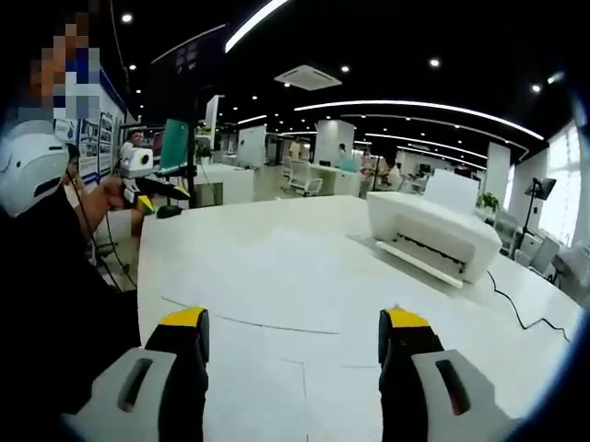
Which is closest to the camera between the point at x=398, y=246 and the point at x=254, y=143?
the point at x=398, y=246
Kindly provide the distance between the point at x=253, y=249 and the point at x=252, y=232.
10.2 cm
The point at x=248, y=183 or the point at x=252, y=232, farther from camera?
the point at x=248, y=183
How far off is the point at x=253, y=249 from whoever took this picture?
45.7 cm
how far between the point at x=398, y=246 and the point at x=254, y=143
261.3 cm
The point at x=403, y=210: less than 30 cm from camera?
no
distance the point at x=248, y=183 and the point at x=403, y=210
199.3 cm
